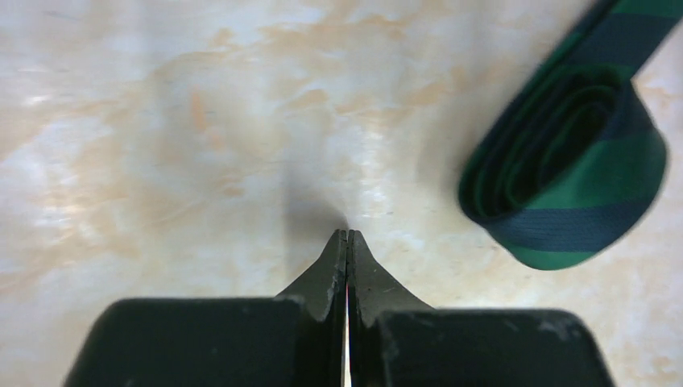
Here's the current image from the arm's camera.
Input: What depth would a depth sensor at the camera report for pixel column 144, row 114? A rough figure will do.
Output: around 5 inches
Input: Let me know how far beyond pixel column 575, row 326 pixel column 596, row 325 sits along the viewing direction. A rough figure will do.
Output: around 8 inches
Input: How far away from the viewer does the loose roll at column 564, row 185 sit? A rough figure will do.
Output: around 5 inches
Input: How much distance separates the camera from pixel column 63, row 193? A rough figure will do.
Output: around 5 inches
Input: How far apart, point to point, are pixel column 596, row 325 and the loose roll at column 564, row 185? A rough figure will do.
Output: around 7 inches
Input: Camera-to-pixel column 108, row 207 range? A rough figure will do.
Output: around 5 inches
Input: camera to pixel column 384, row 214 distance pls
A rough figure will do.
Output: around 6 inches
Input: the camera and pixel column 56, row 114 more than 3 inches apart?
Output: yes
